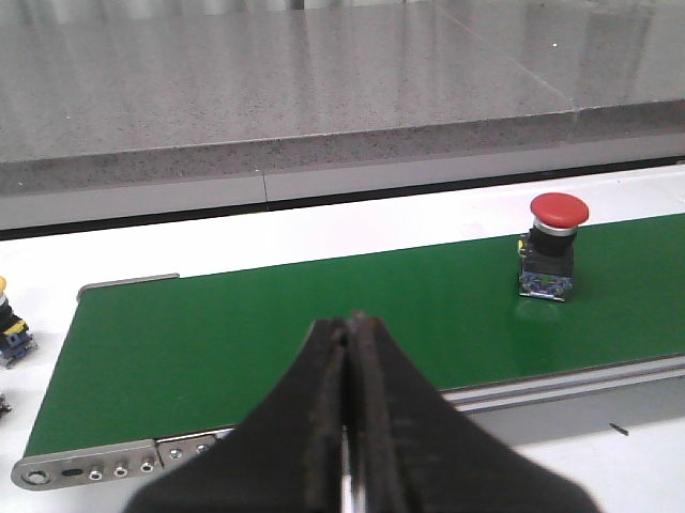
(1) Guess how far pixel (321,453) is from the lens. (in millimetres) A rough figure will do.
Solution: 66
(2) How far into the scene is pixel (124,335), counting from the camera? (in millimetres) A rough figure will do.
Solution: 380
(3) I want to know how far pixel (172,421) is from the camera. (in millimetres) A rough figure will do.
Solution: 318
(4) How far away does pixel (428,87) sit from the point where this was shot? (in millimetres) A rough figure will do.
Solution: 697
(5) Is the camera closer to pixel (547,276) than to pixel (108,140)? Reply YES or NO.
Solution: YES
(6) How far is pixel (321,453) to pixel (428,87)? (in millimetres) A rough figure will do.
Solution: 678
